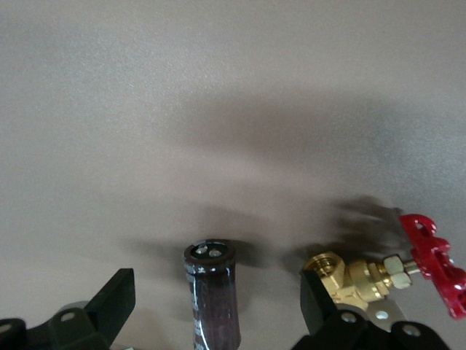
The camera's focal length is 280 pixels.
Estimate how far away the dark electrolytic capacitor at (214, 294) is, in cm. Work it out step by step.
True span ≈ 2.5 cm
Edges: (191, 296), (236, 293)
Apparent span = √((236 − 191)² + (296 − 293)²) = 45 px
Depth = focal length × true span / apparent span = 280 × 2.5 / 45 = 15.6 cm
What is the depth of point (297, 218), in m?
0.168
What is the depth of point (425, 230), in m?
0.138
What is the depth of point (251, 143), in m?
0.159
